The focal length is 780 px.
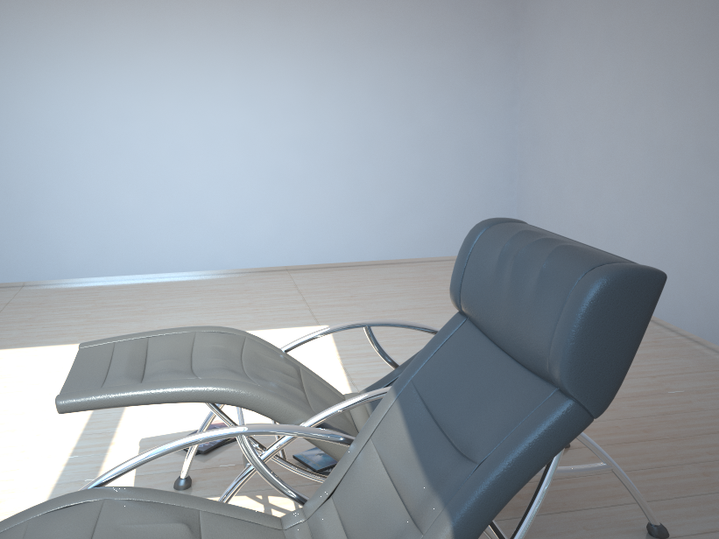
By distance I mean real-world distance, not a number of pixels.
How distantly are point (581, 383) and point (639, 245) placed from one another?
437cm

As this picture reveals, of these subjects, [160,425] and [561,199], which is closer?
[160,425]

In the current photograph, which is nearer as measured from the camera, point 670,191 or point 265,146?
point 670,191

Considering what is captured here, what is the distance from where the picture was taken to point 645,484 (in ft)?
10.8

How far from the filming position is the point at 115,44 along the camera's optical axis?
6630mm

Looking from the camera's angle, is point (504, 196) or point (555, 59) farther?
point (504, 196)

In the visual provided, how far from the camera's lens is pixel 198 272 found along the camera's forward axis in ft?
23.6

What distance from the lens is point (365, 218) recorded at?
7441 mm

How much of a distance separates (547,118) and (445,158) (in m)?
1.05

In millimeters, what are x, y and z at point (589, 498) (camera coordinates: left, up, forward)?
(-923, -918, 3169)

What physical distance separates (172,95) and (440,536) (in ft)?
19.3

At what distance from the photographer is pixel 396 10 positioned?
23.3ft

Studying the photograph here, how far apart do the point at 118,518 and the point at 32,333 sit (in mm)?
3830

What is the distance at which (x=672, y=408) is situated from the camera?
405 cm

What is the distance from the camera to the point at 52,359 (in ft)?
16.1

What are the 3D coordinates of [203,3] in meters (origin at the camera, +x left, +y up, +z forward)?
(1.37, 2.33, 6.72)

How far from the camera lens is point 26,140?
6643 mm

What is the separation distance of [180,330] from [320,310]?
296 cm

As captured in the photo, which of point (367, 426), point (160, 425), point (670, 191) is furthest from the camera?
point (670, 191)

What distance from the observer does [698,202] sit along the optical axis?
16.3ft

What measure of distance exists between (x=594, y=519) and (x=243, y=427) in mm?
1529

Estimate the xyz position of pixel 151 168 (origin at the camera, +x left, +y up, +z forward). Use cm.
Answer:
(187, 91, 692)

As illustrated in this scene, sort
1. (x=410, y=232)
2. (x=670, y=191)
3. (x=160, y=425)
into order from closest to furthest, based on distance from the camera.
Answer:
(x=160, y=425) < (x=670, y=191) < (x=410, y=232)
